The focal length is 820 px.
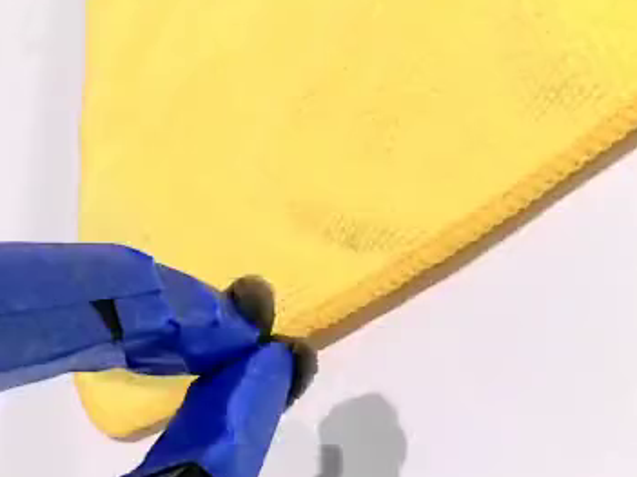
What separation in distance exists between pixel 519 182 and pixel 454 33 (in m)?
0.040

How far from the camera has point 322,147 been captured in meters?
0.185

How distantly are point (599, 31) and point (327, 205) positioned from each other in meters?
0.065

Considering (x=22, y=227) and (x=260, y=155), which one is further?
(x=22, y=227)

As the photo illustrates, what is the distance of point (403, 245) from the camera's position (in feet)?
0.514

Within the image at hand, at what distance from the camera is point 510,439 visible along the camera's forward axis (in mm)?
131

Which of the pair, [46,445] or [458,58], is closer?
[458,58]

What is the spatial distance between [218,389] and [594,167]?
0.233 ft

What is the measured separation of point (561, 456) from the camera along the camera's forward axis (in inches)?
4.89

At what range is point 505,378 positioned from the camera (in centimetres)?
13.5

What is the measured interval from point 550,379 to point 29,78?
0.882 feet

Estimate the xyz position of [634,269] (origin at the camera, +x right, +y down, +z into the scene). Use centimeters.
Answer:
(4.8, 0.5, 12.4)

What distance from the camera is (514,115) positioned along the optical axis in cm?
14.8

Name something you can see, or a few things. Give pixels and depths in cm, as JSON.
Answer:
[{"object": "stitched hem", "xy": [525, 191], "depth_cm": 14.1}]

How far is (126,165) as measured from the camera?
0.248 m

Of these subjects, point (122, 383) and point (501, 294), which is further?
point (122, 383)

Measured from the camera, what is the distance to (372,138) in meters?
0.173

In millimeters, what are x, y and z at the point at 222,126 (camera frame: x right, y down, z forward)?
(-25, -29, 217)
